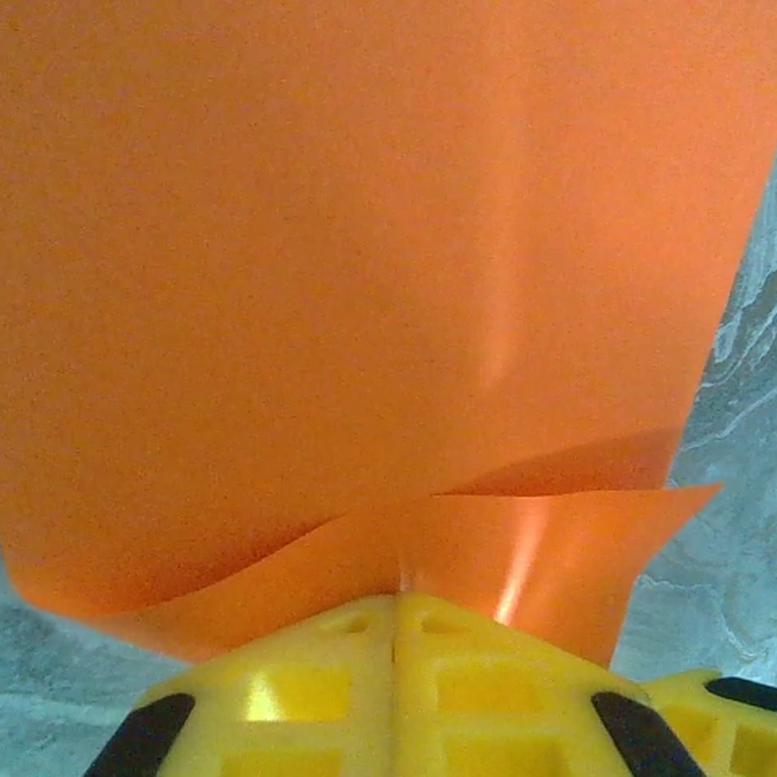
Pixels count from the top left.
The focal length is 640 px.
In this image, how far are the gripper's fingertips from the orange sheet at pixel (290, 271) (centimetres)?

5.7 cm

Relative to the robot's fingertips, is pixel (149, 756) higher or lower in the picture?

lower

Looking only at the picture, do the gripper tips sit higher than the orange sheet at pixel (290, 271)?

no

